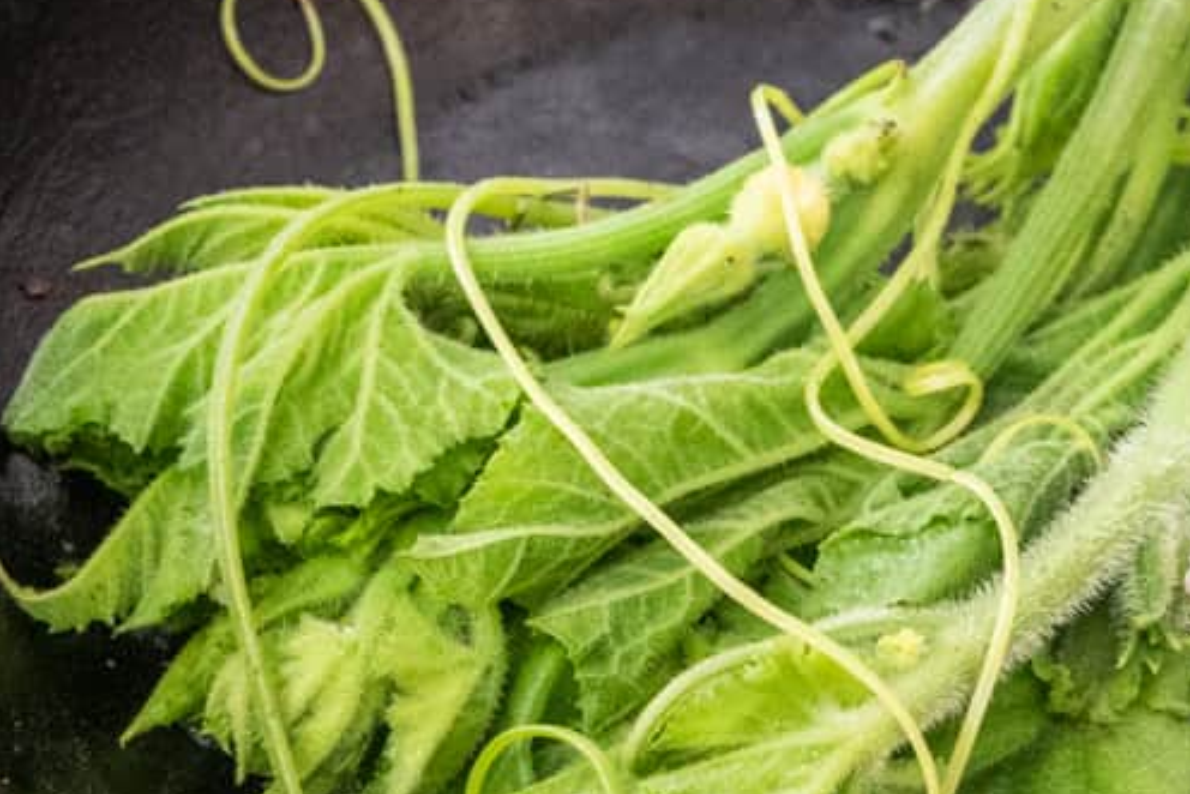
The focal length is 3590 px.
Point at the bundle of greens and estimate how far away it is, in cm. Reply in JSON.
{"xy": [836, 452], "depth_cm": 45.1}
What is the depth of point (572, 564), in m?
0.431
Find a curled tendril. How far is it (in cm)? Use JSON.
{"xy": [317, 34], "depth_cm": 50.3}
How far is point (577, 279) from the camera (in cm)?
45.3
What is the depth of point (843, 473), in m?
0.450
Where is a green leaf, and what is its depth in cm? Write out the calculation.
Location: (289, 387)
Opposite edges: (25, 377), (514, 387)
Apparent size = sqrt((514 - 25)^2 + (387 - 377)^2) = 489 px
Actual size: about 5.9 cm
Distance from the camera = focal length * actual size / apparent size = 3590 * 5.9 / 489 = 43.3 cm
